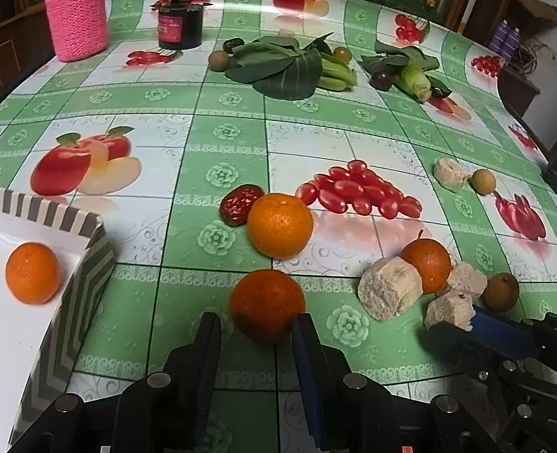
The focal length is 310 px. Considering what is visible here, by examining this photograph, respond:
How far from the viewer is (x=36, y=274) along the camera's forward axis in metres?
0.110

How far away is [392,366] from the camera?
0.139 m

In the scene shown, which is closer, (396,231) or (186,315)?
(186,315)

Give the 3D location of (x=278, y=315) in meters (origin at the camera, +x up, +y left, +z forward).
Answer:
(-0.036, 0.000, 0.123)

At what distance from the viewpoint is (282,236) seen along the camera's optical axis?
5.89 inches

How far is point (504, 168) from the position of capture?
301 millimetres

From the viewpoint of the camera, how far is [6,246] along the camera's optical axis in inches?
5.18

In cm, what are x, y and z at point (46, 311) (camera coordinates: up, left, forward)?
(-4.1, 11.5, 11.9)

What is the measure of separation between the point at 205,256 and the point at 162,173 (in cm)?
7.1

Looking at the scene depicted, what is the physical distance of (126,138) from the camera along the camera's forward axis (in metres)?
0.209

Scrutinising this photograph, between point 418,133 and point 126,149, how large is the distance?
272mm

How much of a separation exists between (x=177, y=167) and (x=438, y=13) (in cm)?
147.9

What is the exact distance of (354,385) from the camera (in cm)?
7.5

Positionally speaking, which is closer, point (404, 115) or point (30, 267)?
point (30, 267)

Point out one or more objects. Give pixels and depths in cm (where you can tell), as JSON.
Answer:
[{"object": "bok choy", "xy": [414, 80], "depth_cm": 32.9}, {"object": "dark jar", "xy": [181, 25], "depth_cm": 30.4}, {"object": "table", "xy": [230, 132], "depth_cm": 23.0}, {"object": "pink knitted sleeve", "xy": [77, 6]}, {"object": "white tray", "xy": [69, 218], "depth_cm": 12.3}, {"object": "wrinkled red date", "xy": [240, 204], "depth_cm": 16.8}]

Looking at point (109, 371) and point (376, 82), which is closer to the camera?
point (109, 371)

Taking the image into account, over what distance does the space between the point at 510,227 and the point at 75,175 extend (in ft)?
1.198

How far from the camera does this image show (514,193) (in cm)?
27.4
